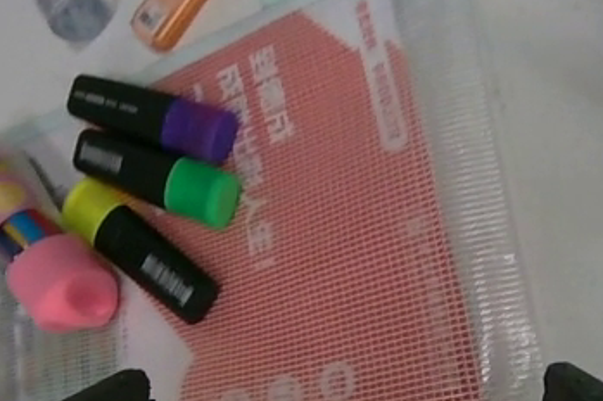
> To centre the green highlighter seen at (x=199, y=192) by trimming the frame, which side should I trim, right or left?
right
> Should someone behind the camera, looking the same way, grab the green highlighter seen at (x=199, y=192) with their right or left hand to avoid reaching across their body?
left
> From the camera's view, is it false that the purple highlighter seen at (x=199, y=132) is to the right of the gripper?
yes
